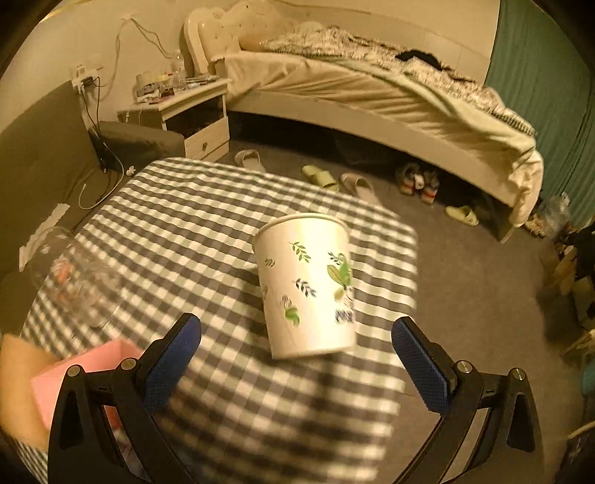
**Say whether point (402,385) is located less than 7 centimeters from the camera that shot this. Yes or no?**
No

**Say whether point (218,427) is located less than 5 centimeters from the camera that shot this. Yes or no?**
No

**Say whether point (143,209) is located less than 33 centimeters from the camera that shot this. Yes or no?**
Yes

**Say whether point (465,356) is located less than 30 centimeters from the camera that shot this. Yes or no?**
No

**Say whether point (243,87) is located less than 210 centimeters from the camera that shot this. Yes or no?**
Yes

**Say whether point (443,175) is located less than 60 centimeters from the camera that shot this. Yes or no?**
No

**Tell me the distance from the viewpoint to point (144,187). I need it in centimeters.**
~25.7 centimeters

